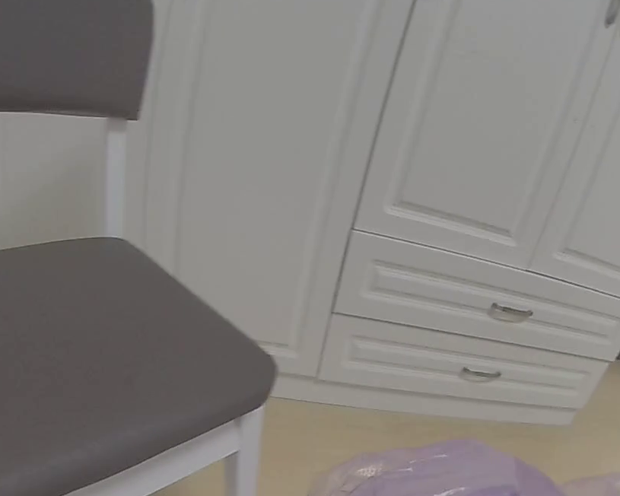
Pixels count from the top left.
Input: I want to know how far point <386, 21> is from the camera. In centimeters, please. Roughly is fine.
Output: 65 centimeters
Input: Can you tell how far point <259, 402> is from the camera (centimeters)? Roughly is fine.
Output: 30 centimeters
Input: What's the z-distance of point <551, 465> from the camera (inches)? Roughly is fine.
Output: 31 inches
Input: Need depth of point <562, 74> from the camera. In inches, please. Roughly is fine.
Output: 26 inches
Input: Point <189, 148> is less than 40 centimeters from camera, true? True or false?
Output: false
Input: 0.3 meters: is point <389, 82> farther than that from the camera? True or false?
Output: true
